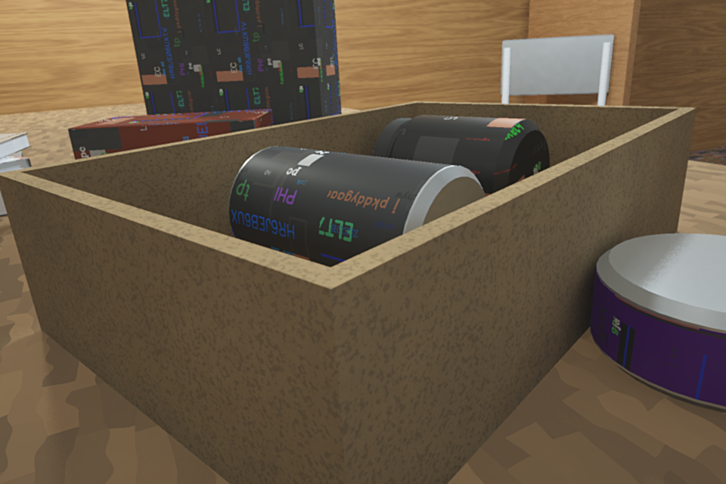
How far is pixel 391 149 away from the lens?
351mm

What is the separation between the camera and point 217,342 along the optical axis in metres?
0.13

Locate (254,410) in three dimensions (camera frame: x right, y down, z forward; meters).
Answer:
(-0.027, 0.041, 0.129)

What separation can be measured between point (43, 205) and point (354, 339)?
0.487 feet

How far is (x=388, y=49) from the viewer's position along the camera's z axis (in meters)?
2.79

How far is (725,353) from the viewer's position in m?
0.16

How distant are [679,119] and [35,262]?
1.040 feet

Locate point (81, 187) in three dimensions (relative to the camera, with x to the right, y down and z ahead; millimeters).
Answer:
(-130, -25, 243)

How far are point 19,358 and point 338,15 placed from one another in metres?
2.68

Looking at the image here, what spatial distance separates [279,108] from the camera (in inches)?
17.31

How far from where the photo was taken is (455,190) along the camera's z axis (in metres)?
0.22

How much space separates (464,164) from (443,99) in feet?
9.29

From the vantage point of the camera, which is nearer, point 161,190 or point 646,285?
point 646,285

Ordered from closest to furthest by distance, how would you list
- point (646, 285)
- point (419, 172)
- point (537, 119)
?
point (646, 285), point (419, 172), point (537, 119)

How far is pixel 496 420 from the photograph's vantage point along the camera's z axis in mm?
166

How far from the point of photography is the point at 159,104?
46.5 centimetres

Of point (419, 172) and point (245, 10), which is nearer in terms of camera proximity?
point (419, 172)

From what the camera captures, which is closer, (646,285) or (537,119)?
(646,285)

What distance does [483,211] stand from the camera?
136mm

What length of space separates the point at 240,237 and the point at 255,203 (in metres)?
0.03

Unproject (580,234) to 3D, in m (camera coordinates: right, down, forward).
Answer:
(0.080, -0.003, 0.193)

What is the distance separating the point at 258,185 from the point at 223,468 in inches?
5.68

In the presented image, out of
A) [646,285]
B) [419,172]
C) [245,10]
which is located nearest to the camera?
[646,285]
